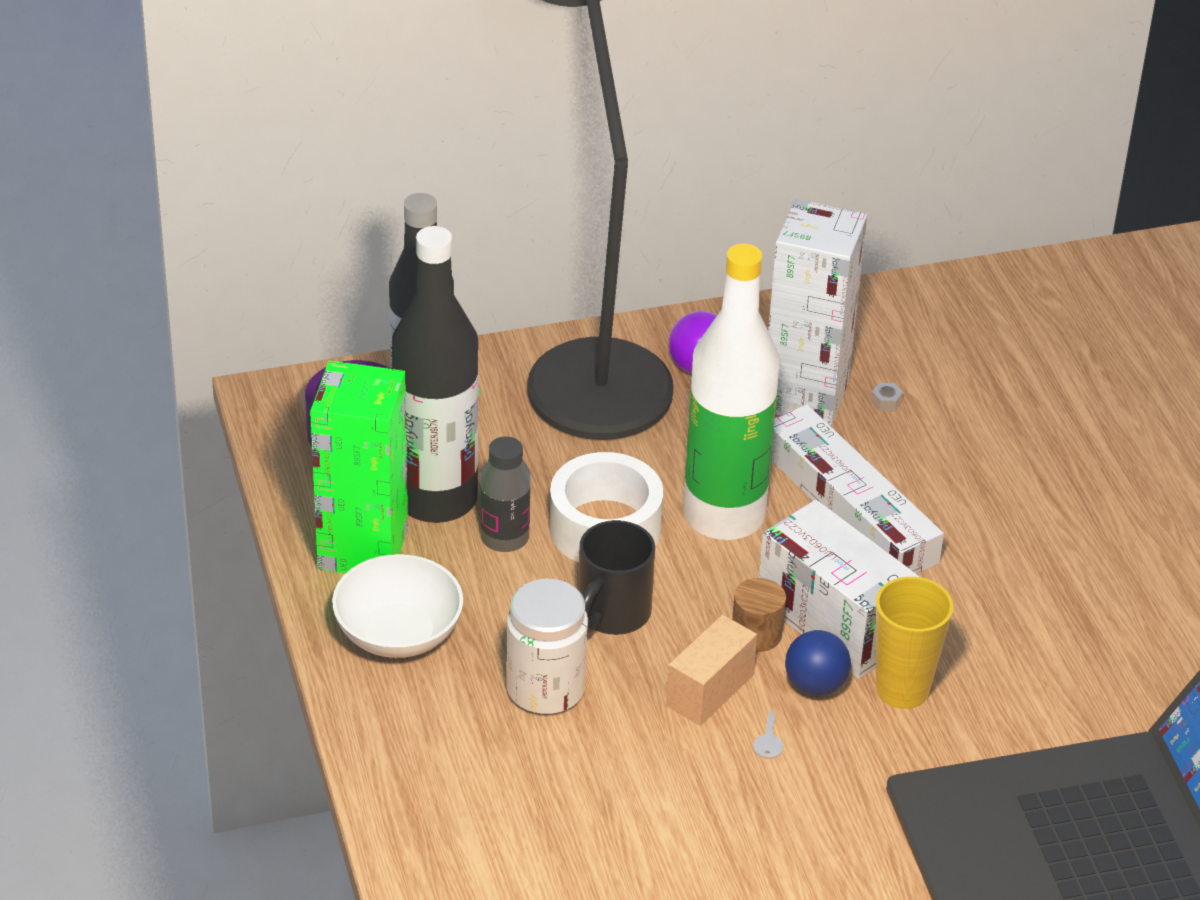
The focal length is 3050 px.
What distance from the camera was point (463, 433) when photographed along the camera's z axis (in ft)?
8.906

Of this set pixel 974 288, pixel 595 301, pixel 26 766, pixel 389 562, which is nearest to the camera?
pixel 389 562

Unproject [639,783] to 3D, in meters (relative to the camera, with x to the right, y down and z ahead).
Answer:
(0.033, 0.279, 2.551)

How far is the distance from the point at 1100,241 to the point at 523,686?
34.69 inches

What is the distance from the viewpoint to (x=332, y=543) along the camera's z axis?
2700 mm

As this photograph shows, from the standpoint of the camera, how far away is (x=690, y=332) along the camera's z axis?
9.503ft

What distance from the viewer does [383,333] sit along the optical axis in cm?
322.9

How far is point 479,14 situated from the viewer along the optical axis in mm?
2989

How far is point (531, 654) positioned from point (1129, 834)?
1.691 feet

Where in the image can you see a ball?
[818, 663]

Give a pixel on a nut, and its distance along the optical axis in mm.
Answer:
[886,396], 2921 mm

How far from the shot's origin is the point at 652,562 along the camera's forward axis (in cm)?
264.6

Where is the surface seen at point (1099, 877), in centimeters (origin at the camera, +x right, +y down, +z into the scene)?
(40.5, 34.7, 247.5)

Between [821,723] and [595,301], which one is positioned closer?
[821,723]

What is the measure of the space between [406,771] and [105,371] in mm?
1865

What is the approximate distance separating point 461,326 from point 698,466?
0.253 m

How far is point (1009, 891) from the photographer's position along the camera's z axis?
246.1cm

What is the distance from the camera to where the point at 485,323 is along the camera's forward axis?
3259mm

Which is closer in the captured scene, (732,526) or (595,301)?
(732,526)
